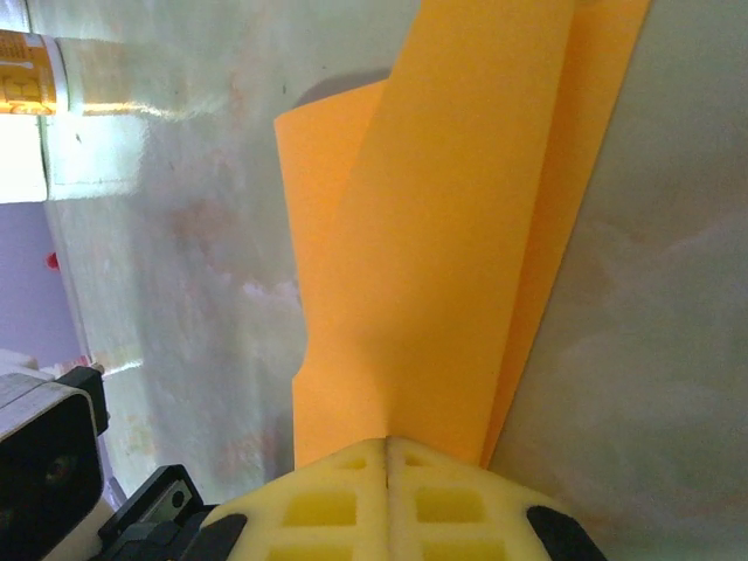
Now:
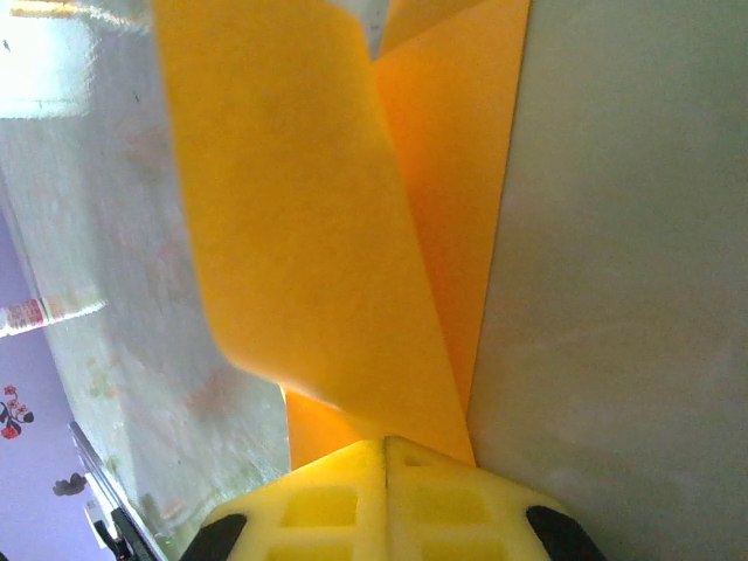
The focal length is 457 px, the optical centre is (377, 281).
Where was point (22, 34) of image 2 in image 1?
[91, 129]
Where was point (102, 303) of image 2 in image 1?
[142, 351]
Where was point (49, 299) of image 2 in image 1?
[96, 353]
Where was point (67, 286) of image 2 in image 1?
[113, 337]
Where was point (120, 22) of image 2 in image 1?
[162, 113]
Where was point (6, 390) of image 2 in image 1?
hidden
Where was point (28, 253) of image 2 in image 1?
[82, 313]
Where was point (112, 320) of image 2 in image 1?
[149, 360]
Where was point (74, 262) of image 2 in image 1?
[120, 313]
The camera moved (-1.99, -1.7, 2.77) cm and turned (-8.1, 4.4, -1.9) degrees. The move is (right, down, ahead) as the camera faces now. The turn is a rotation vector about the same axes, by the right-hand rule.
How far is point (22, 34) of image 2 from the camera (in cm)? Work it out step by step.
In image 1: (91, 129)
Lens distortion: small
Corrected for the turn = (91, 129) rotated by (8.1, -4.4, 1.9) degrees = (26, 31)
Disparity in x = 26 - 22 = 4 px, too small to triangulate
Depth ≈ 21.5 cm
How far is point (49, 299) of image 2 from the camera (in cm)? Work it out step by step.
In image 1: (96, 353)
Lens distortion: small
Corrected for the turn = (96, 353) rotated by (8.1, -4.4, 1.9) degrees = (47, 280)
Disparity in y = 280 - 299 = -19 px
Pixels from centre = 280 - 281 = -1 px
Depth = (focal length × move down - pixels from centre × move ahead) / disparity = (457 × (-1.7) - (-1) × 2.77) / (-19) = (-776.9 - (-2.77)) / (-19) = -774.13 / (-19) = 40.7 cm
